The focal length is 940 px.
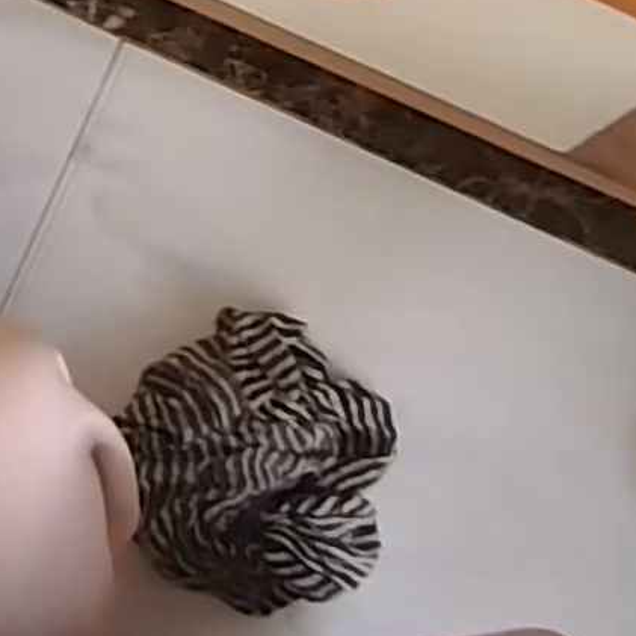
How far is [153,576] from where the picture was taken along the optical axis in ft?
2.120

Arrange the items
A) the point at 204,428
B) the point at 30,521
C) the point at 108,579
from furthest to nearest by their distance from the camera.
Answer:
the point at 204,428
the point at 108,579
the point at 30,521

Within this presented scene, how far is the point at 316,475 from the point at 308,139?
247mm

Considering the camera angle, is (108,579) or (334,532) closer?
(108,579)

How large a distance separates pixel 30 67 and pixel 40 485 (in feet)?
1.407

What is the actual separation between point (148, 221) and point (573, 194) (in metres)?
0.324

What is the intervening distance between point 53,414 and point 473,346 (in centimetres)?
40.3

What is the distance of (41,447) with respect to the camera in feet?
1.200

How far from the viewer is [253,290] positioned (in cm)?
71.8

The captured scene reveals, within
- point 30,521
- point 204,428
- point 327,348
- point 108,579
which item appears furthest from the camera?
point 327,348

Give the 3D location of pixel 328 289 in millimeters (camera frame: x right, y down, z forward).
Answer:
(7, -21, 711)

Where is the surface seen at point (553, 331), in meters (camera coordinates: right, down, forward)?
(0.174, 0.011, 0.724)

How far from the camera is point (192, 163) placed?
2.337 feet

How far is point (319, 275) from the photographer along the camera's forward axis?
0.711 metres

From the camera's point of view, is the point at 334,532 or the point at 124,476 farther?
the point at 334,532

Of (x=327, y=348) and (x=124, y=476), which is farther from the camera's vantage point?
(x=327, y=348)

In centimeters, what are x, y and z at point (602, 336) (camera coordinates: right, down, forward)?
(21.3, 1.5, 73.7)

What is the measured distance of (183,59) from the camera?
71.7cm

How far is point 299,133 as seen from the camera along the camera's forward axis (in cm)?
71.0

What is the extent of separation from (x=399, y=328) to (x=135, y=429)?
0.208 m

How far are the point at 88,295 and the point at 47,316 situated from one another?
0.114 feet

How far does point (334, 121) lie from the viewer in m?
0.736

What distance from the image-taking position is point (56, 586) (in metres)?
0.392
